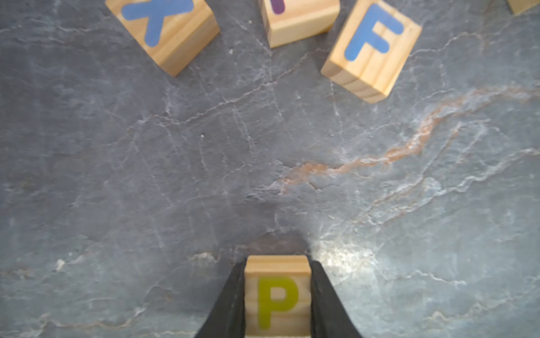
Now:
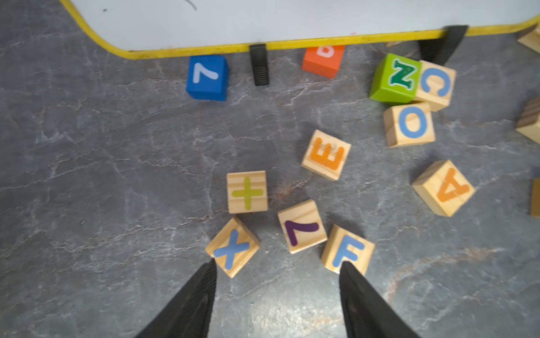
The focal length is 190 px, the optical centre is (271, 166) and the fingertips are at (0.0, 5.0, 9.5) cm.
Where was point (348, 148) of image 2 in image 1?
out of view
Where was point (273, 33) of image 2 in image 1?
out of view
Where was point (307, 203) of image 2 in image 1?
out of view
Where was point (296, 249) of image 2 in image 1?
[282, 20]
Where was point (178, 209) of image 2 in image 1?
out of view
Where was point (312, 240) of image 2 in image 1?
[313, 7]
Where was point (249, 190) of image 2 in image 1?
out of view
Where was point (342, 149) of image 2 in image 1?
out of view
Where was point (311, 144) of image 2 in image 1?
out of view
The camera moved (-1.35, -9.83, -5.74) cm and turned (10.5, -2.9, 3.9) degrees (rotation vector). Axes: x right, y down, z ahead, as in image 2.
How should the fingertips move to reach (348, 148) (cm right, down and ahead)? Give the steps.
Match in image 1: out of view, so can't triangulate
Estimated depth ≈ 14.9 cm
Right of the camera = (x - centre x) × depth / focal length = (348 - 271) × 14.9 / 190 = 6.0 cm
Down from the camera = (y - centre y) × depth / focal length = (148 - 166) × 14.9 / 190 = -1.4 cm
From the fingertips = (right, down, depth) - fingertips = (6.0, -1.4, 14.9) - (0.0, 5.0, 9.5) = (6.0, -6.4, 5.4) cm
Is that point where the fingertips would close? no
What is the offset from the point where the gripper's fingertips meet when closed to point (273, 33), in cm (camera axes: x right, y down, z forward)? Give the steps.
Match in image 1: out of view, so can't triangulate
Estimated depth ≈ 14.5 cm
Right of the camera ≈ 0.1 cm
Down from the camera ≈ -9.5 cm
From the fingertips = (right, down, depth) - fingertips = (0.1, -9.5, 14.5) - (0.0, 5.0, 9.5) = (0.1, -14.5, 5.0) cm
Is that point where the fingertips would close? no
